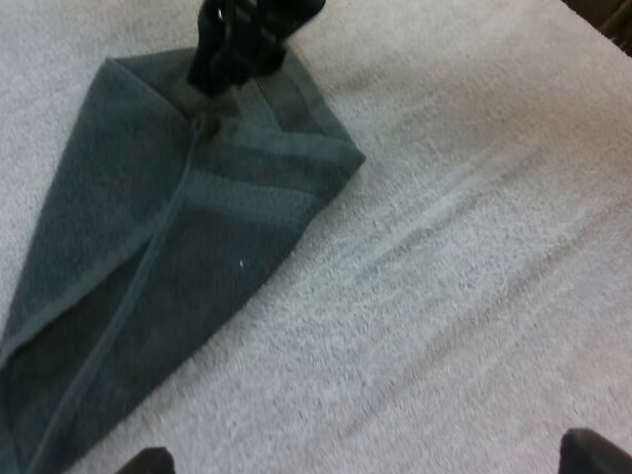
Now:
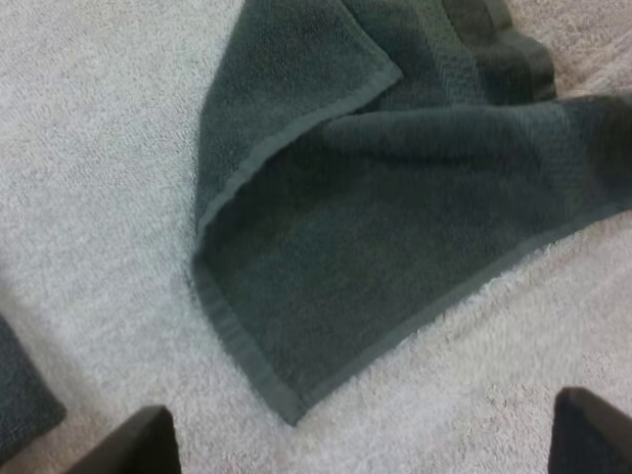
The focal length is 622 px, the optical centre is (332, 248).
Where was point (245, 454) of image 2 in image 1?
out of view
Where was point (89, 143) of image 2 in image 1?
out of view
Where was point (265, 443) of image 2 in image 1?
out of view
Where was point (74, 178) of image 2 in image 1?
out of view
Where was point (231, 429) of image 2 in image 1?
out of view
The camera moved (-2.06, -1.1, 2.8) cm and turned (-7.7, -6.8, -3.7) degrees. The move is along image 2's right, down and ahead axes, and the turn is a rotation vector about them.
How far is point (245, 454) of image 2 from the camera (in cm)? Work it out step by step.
In image 1: out of view, so can't triangulate
Estimated depth ≈ 28.1 cm
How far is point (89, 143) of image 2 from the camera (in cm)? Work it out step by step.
In image 1: out of view, so can't triangulate
Estimated depth ≈ 30.8 cm
